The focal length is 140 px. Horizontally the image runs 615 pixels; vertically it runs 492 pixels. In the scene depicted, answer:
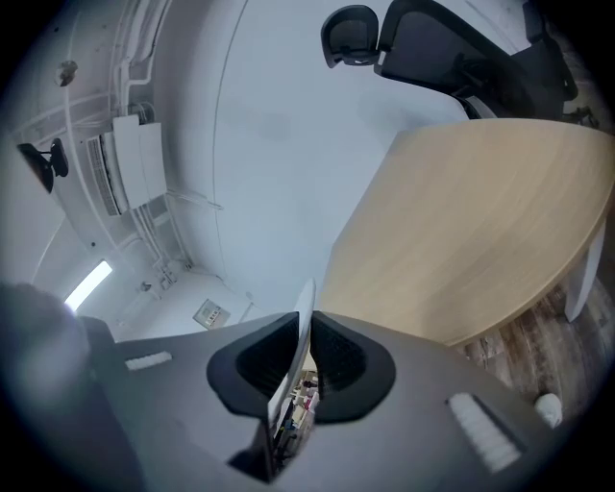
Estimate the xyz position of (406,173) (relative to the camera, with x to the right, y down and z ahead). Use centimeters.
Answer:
(34.5, -24.0, 41.5)

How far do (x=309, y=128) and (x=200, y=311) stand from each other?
3.090 meters

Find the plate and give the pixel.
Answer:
(305, 299)

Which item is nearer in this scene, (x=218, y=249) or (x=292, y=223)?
(x=292, y=223)

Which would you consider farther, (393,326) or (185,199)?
(185,199)

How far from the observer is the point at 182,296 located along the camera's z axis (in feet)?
7.130

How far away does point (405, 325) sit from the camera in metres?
0.203

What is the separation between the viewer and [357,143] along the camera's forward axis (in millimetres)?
773

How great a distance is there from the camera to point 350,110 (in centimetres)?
66.5

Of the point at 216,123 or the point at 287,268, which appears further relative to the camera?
the point at 287,268

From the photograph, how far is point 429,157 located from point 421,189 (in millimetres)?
113

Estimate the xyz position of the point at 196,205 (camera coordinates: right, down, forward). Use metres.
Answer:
(-1.409, -0.487, 1.572)

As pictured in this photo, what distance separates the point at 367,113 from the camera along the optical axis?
64.9 centimetres

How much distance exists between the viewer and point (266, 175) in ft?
3.570

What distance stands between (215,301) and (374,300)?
2.927 meters

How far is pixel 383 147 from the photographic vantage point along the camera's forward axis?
2.409 feet

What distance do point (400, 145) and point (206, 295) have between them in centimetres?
332.6

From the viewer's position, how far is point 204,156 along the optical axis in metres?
1.127
